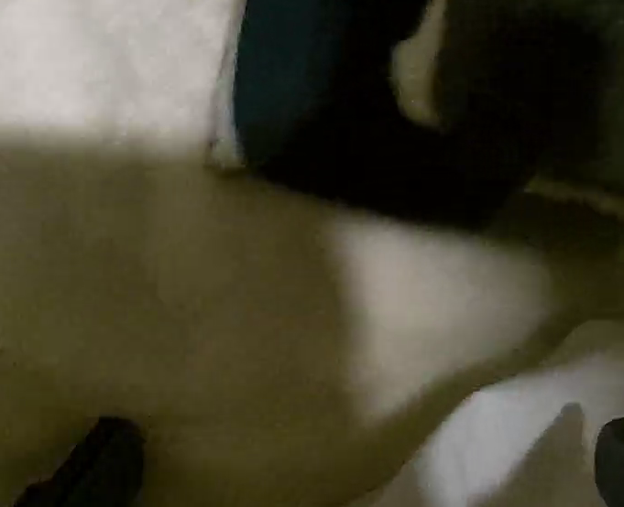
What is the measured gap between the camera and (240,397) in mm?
115

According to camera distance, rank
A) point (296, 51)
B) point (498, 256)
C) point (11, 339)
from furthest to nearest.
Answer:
point (498, 256) → point (296, 51) → point (11, 339)

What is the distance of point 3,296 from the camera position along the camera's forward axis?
0.330 ft

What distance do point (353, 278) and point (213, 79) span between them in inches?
2.44

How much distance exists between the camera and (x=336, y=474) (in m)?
0.118

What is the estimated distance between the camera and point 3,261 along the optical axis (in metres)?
0.103

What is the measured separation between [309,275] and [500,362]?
2.37 inches

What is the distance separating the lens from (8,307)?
0.330 feet

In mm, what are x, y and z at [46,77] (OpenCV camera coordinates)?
(-64, -41, 118)

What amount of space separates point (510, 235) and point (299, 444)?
9.2 centimetres

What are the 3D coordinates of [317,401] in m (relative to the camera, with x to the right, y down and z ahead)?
(0.001, 0.033, 0.122)

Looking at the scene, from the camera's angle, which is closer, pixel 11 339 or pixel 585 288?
pixel 11 339

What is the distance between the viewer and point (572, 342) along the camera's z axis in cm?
14.9

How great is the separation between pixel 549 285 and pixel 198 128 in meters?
0.114

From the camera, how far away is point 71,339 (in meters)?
0.104

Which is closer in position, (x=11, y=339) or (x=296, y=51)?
(x=11, y=339)

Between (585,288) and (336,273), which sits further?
(585,288)

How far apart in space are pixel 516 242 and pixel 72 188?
0.125 meters

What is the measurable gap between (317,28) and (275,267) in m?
0.056

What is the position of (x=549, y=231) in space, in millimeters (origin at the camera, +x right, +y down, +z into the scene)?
(77, -7, 171)

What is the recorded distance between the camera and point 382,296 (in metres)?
0.138

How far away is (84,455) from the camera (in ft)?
0.293

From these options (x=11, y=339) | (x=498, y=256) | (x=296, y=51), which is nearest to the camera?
(x=11, y=339)
